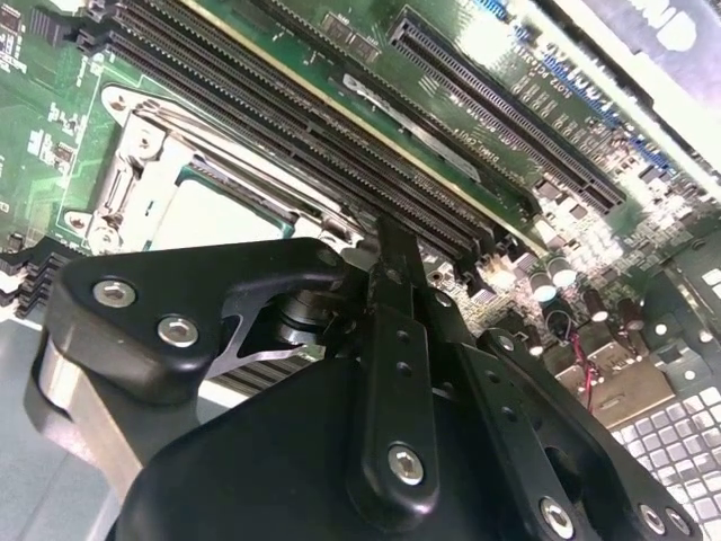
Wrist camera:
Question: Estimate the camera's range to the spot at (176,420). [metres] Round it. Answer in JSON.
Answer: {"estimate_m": 0.07}

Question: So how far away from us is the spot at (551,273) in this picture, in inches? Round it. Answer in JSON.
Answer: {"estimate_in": 7}

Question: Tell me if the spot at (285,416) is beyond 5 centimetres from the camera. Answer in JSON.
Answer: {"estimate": true}

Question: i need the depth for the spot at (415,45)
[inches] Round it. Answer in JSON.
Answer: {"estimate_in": 5}

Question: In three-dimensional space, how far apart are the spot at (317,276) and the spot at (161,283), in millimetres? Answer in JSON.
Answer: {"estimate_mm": 36}

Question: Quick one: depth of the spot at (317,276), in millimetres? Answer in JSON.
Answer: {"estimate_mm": 105}

